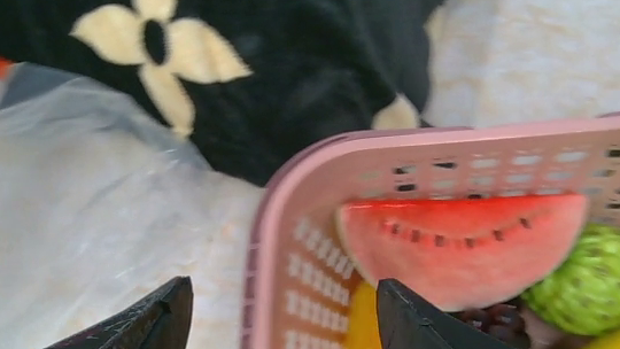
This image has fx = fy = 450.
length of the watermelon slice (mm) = 136
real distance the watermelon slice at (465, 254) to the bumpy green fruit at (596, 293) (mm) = 82
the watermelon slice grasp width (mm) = 72
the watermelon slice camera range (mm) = 286
